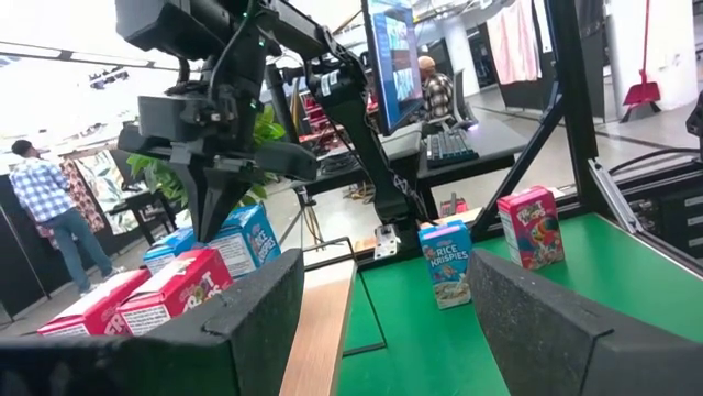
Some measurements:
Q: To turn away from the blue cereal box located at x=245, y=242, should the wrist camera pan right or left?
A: right
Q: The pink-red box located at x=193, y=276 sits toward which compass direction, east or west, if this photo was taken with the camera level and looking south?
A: east
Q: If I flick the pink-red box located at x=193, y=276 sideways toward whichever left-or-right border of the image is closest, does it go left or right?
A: left
